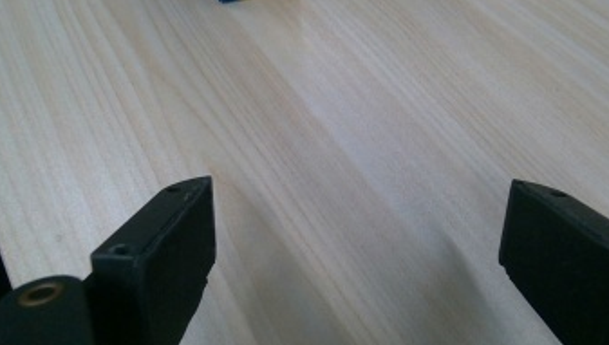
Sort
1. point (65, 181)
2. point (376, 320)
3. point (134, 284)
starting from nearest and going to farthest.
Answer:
point (134, 284), point (376, 320), point (65, 181)

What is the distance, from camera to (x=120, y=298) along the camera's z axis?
64mm

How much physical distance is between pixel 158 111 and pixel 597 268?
134 mm

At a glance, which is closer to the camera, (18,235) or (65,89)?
(18,235)

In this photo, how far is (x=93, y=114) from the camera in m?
0.143

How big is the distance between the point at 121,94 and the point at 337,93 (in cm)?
7.9

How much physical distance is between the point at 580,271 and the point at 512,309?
1.85 inches

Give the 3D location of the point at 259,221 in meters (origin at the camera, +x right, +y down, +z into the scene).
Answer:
(-0.014, 0.015, 0.124)

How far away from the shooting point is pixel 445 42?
14.9 cm

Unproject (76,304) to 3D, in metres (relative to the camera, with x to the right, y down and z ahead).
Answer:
(-0.033, 0.019, 0.058)

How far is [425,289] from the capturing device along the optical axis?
0.113 meters

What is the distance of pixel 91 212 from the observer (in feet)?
0.420

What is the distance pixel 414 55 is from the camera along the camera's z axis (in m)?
0.147

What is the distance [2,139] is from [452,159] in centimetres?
15.6

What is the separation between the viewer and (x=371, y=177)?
12.8cm

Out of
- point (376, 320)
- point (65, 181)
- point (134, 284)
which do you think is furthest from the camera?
point (65, 181)

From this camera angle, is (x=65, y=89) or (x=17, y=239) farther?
(x=65, y=89)

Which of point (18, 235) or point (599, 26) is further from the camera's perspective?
point (599, 26)

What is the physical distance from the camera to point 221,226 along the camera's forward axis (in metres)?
0.124

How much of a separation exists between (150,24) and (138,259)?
0.416 feet

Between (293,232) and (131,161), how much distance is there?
0.200 ft

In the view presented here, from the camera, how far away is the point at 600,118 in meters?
0.133

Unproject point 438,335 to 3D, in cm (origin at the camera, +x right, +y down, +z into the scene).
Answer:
(3.7, 4.5, 10.8)
